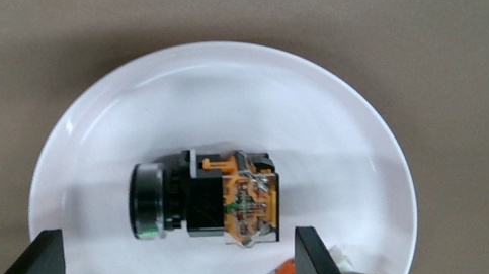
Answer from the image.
> Where is the pale pink plate seen at column 283, row 91 relative to my fingertips, in my own frame?
right by 4.9 centimetres, then up by 5.7 centimetres, then forward by 3.0 centimetres
